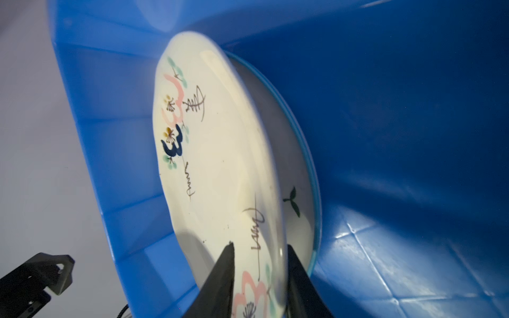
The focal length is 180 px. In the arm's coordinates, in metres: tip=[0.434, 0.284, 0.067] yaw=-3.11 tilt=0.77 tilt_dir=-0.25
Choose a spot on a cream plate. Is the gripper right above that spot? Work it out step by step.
Cream plate: pixel (218, 173)
Spot straight below the gripper: (255, 255)
Gap right in the image ≈ -0.047 m
Gap up in the image ≈ 0.026 m
Image right, in the arm's axes = (cos(yaw), sin(yaw)) = (cos(-3.11), sin(-3.11)) = (-1.000, -0.032)
Image up, in the arm's axes = (-sin(yaw), cos(yaw)) = (0.032, -1.000)
Move = gap right × image right + gap up × image up = -0.047 × (-1.000, -0.032) + 0.026 × (0.032, -1.000) = (0.048, -0.024) m
Target = tip + move = (0.434, 0.284) + (0.048, -0.024) = (0.482, 0.260) m
Distance to move = √(0.048² + (-0.024)²) = 0.054 m
Lined up (within 0.02 m)? 0.054 ≥ 0.02, so no
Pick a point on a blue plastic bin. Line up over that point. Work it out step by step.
Blue plastic bin: pixel (389, 75)
Spot straight below the gripper: (255, 255)
Gap right in the image ≈ 0.039 m
Gap up in the image ≈ 0.083 m
Image right, in the arm's axes = (cos(yaw), sin(yaw)) = (cos(-3.11), sin(-3.11)) = (-1.000, -0.032)
Image up, in the arm's axes = (-sin(yaw), cos(yaw)) = (0.032, -1.000)
Move = gap right × image right + gap up × image up = 0.039 × (-1.000, -0.032) + 0.083 × (0.032, -1.000) = (-0.036, -0.084) m
Target = tip + move = (0.434, 0.284) + (-0.036, -0.084) = (0.398, 0.200) m
Distance to move = √((-0.036)² + (-0.084)²) = 0.091 m
Lined up already (within 0.02 m)? 0.091 ≥ 0.02, so no
